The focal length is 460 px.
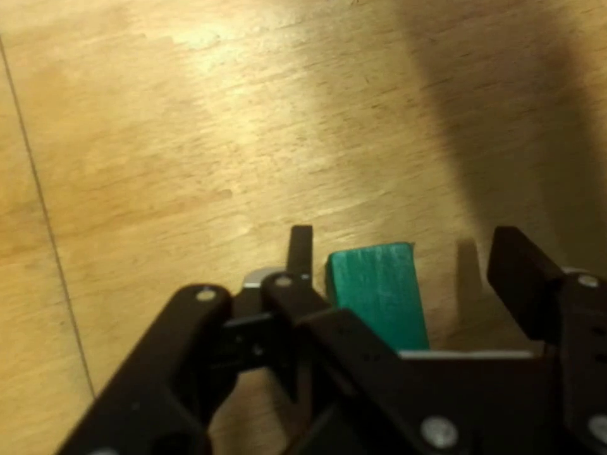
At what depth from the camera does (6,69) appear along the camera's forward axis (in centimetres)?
22.5

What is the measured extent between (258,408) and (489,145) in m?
0.151

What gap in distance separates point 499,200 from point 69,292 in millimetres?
191

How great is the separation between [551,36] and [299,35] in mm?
119

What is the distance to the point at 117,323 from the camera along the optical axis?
0.655 ft

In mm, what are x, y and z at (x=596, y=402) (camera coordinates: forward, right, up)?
(72, 47, -28)

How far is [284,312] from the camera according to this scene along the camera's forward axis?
108 mm

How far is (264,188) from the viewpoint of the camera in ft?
0.682

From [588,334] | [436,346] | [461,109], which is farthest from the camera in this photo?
[461,109]

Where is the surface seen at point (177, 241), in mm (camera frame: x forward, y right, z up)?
(205, -55, -6)

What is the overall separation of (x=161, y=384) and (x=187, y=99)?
6.36 inches

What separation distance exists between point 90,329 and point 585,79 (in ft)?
0.810

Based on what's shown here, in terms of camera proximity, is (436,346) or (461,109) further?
(461,109)

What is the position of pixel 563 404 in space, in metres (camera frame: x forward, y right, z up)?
(0.073, 0.042, -0.029)

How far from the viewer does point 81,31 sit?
22.7cm

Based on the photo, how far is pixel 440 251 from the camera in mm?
198

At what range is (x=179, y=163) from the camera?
21.2 centimetres

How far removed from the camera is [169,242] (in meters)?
0.205

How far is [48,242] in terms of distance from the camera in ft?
0.683

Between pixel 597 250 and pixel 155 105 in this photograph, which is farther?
pixel 155 105

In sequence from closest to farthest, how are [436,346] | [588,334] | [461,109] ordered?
[588,334]
[436,346]
[461,109]

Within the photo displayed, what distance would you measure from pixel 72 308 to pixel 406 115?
16.9cm

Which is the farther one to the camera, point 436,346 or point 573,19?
point 573,19
